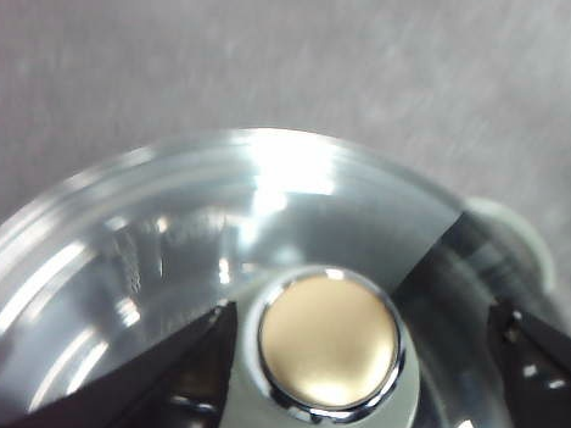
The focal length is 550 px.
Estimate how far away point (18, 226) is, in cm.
21.1
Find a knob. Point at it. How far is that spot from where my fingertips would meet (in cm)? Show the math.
Where the fingertips would meet: pixel (364, 317), depth ≈ 13.3 cm
Knob: pixel (329, 342), depth ≈ 15.7 cm
Forward = object depth - fingertip depth = 15.7 - 13.3 = 2.4 cm
Right of the fingertips ≈ -1.0 cm
Down from the fingertips ≈ 1.2 cm
Straight-line distance = √(forward² + right² + down²) = √(2.4² + (-1.0)² + 1.2²) = 2.9 cm
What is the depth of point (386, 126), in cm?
48.7
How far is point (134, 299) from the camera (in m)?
0.25
